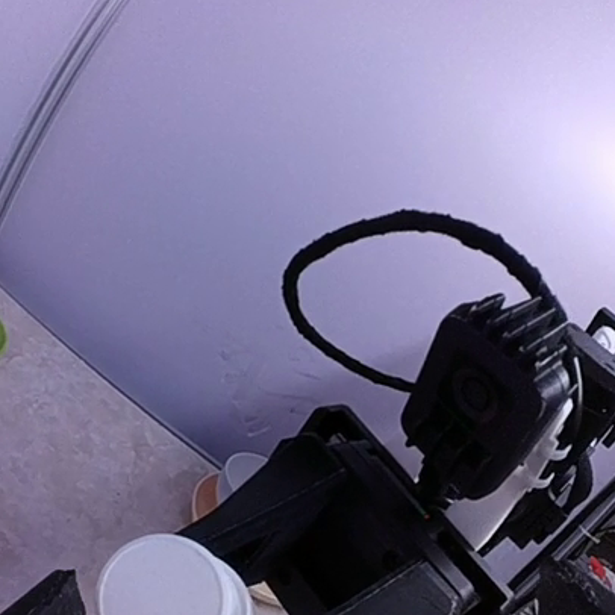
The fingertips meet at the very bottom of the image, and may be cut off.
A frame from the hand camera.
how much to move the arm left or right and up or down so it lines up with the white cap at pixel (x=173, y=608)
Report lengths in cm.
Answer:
left by 2.7; down by 0.1
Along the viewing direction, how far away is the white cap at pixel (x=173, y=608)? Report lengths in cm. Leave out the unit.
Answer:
9.3
